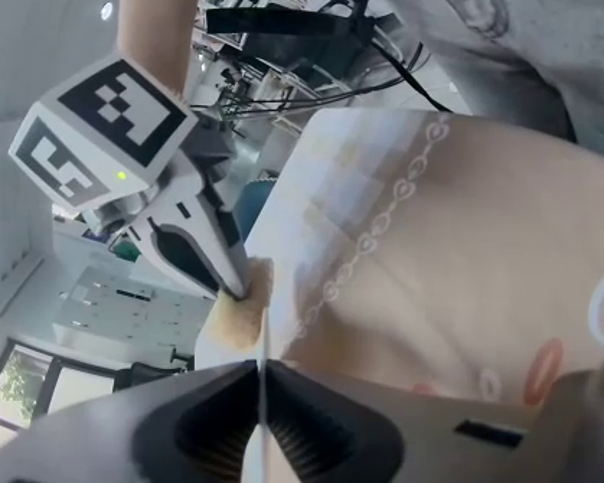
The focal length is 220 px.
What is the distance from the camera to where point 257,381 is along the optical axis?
9.4 cm

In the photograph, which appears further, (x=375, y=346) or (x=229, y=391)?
(x=375, y=346)

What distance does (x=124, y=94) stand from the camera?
71mm

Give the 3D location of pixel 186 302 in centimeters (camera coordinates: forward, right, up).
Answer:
(208.2, -123.7, -66.0)

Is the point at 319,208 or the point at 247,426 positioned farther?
the point at 319,208

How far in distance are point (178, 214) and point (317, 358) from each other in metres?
0.157

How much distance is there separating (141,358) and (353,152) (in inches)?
94.07

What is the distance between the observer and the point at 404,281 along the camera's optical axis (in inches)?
5.39

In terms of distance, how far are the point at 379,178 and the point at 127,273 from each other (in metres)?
2.872

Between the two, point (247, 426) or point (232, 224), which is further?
point (232, 224)

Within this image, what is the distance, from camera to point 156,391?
2.21 inches

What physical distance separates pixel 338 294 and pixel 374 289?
0.116ft

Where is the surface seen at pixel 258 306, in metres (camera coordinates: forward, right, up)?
(0.177, -0.036, -0.055)

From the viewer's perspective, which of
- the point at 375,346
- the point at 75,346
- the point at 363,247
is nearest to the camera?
the point at 375,346

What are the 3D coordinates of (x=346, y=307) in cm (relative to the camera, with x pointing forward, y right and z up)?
(16.7, 3.6, -5.2)

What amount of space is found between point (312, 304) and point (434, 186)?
139mm

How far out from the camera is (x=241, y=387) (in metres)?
0.082

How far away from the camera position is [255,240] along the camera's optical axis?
36.4cm

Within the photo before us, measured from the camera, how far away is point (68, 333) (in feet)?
3.891

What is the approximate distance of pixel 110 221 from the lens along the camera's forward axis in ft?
0.329

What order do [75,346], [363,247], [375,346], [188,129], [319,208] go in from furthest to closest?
[75,346] → [319,208] → [363,247] → [375,346] → [188,129]

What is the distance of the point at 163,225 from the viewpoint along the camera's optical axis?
0.421 ft
